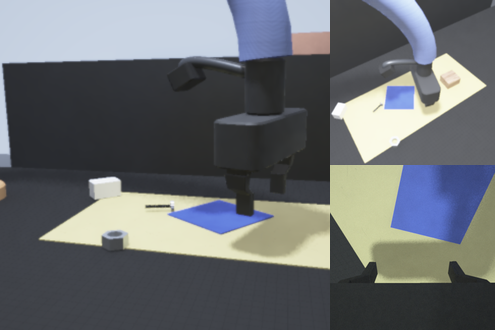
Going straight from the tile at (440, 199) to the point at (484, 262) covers 5 inches.
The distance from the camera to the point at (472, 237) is 7 inches.
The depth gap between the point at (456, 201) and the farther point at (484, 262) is 2 inches.
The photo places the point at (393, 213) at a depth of 6 inches.
